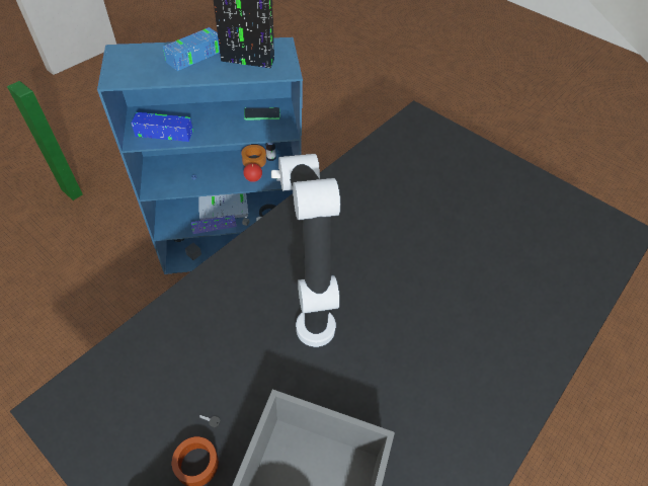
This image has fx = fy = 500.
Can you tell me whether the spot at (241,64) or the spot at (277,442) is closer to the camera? spot at (277,442)
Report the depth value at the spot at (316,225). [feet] 3.8
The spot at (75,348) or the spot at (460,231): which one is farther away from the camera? spot at (75,348)
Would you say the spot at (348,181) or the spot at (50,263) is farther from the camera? spot at (50,263)
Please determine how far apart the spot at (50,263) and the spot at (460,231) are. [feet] 6.8
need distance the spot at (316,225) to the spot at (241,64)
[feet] 3.1
